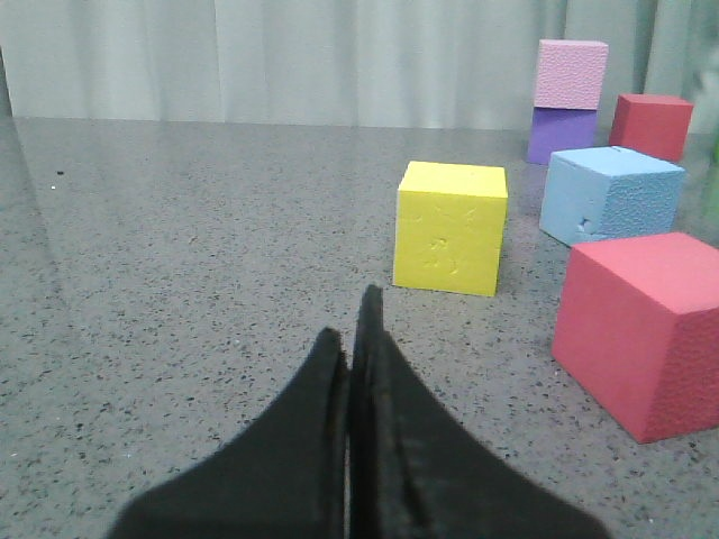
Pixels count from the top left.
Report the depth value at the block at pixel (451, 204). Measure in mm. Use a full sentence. Relative to the camera, the block at pixel (451, 204) sits at a depth of 303 millimeters.
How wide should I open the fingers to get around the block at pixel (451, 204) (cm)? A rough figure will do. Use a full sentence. From the image, the width of the block at pixel (451, 204) is estimated at 6 centimeters.
